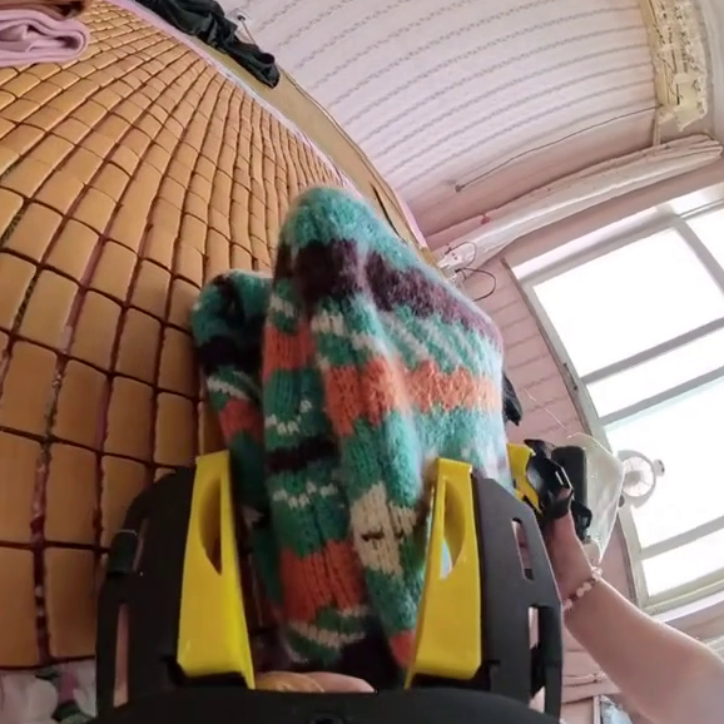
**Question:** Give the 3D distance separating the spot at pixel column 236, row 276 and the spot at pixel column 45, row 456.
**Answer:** 0.12 meters.

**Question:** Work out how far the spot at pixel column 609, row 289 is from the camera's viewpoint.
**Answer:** 1.75 meters.

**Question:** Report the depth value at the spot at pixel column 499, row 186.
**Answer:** 1.87 meters.

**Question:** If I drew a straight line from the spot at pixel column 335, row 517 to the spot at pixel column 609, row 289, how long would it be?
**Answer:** 2.22 meters.

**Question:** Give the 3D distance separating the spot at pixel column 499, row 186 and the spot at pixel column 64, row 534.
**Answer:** 2.27 meters.

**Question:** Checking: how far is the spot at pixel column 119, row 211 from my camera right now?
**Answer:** 0.16 meters.

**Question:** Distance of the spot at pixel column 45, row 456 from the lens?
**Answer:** 0.08 meters.

